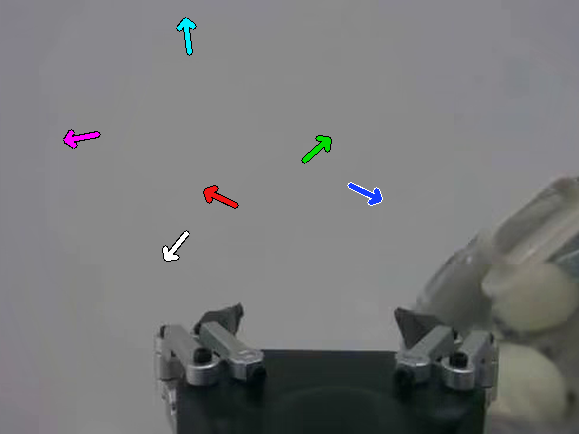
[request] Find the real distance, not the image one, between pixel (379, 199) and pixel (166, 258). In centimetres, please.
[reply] ~28.8 cm
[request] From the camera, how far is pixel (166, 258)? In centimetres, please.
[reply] ~51.3 cm
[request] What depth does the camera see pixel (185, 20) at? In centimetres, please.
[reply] ~50.0 cm
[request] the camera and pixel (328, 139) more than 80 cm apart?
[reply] no
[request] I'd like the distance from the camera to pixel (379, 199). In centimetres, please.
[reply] ~50.4 cm
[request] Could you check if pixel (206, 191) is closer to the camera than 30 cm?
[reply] no
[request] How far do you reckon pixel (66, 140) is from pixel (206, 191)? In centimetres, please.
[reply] ~19.0 cm
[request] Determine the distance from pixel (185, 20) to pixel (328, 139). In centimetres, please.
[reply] ~23.8 cm
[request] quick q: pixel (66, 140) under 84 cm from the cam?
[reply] yes
